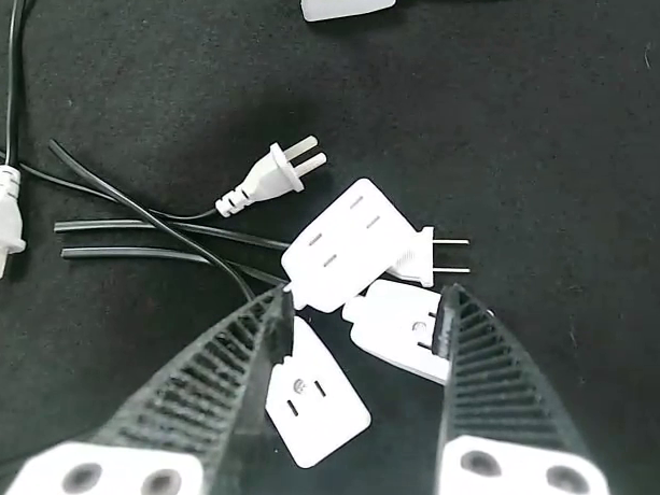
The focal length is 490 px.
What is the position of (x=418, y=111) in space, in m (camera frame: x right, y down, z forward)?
(0.043, -0.066, 0.235)

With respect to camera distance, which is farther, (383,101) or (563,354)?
(383,101)

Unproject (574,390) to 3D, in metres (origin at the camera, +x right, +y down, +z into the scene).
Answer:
(0.094, 0.055, 0.191)

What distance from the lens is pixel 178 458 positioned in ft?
0.25

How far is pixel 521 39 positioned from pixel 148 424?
246 mm

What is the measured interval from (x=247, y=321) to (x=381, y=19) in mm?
198

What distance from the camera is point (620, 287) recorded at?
0.666 feet

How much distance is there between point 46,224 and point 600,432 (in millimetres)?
247

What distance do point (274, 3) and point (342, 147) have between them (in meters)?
0.10

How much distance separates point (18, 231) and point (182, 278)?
0.07 meters

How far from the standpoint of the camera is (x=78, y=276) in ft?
0.70

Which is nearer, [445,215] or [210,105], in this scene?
[445,215]

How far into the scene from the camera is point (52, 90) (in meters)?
0.25

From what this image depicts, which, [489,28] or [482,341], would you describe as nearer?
[482,341]

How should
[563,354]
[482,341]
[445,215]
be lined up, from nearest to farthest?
1. [482,341]
2. [563,354]
3. [445,215]

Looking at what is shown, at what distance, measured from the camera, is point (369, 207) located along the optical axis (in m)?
0.18

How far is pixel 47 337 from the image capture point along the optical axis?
0.677ft

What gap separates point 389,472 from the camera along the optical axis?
18.5cm

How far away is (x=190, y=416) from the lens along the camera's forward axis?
88mm

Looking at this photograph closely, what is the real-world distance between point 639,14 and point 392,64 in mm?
129

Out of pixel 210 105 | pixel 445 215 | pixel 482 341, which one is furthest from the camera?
pixel 210 105

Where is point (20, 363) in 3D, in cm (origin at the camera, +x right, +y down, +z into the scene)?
(-12.8, 4.8, 20.4)

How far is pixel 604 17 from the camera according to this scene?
0.813ft
